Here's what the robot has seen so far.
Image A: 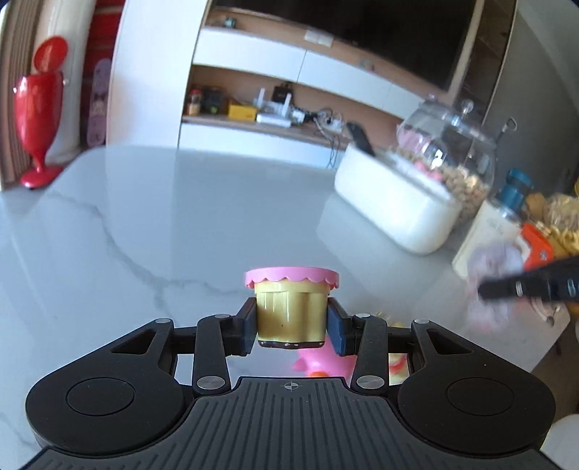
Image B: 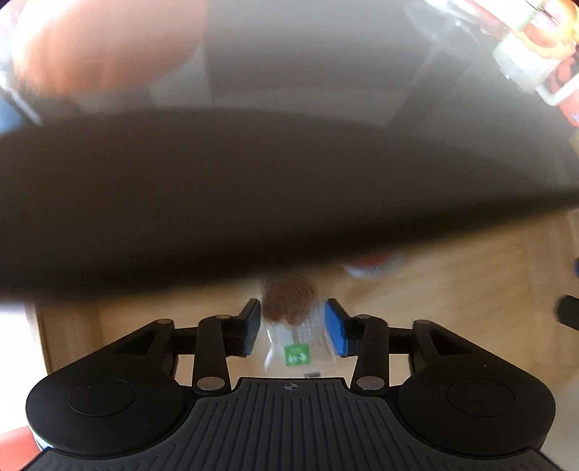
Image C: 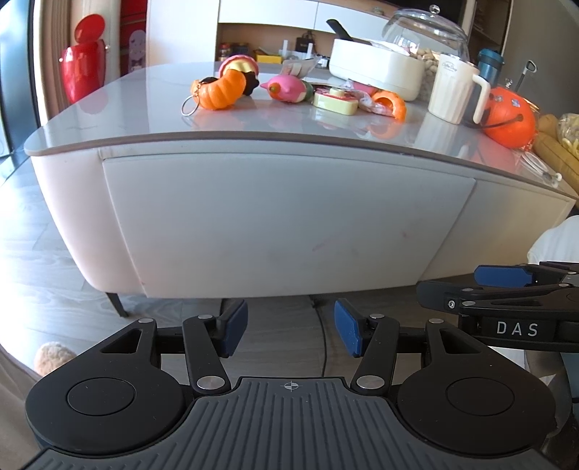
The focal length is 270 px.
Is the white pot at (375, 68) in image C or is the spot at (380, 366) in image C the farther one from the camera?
white pot at (375, 68) in image C

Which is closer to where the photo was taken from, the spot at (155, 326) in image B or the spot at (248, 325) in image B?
spot at (155, 326) in image B

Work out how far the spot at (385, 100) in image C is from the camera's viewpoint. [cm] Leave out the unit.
33.4

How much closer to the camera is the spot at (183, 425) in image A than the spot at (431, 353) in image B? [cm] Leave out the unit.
2.5

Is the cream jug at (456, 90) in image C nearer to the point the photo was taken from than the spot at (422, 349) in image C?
No.

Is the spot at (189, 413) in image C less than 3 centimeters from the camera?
No.

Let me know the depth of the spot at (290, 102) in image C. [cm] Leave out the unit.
32.4

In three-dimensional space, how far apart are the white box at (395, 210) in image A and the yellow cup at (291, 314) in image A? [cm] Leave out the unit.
31.5

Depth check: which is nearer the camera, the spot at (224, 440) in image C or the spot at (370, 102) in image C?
spot at (224, 440) in image C

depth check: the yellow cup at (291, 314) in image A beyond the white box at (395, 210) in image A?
No.

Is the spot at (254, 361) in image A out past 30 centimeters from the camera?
No.

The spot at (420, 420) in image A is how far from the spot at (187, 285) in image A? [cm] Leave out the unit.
22.5

